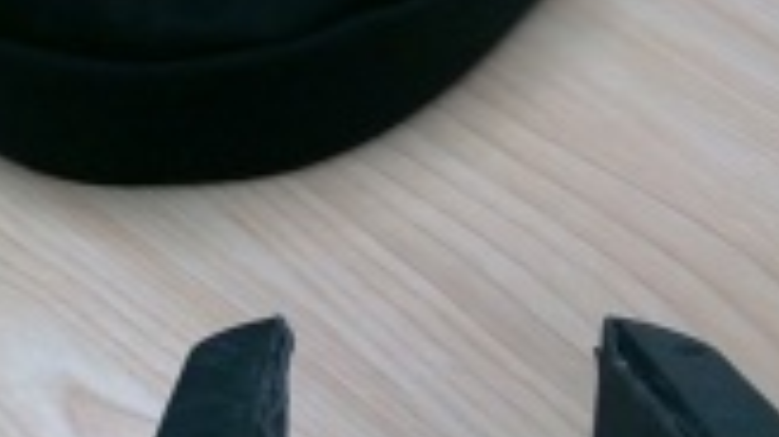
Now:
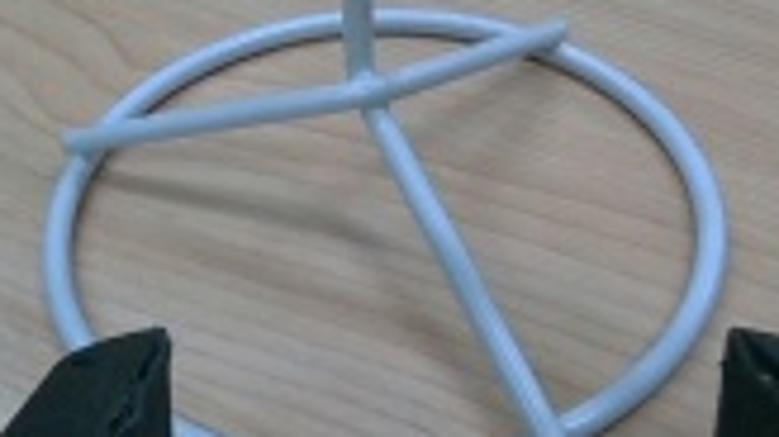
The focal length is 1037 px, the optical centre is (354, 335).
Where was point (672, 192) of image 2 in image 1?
out of view
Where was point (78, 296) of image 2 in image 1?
out of view
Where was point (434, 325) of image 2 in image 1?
out of view
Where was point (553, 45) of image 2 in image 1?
out of view
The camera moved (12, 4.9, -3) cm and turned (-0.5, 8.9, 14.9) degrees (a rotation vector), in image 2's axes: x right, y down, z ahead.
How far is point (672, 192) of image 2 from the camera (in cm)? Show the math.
Match in image 1: out of view, so can't triangulate
Depth by eye: about 21.4 cm
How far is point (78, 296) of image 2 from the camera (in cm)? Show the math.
Match in image 1: out of view, so can't triangulate
Depth by eye: about 20.3 cm
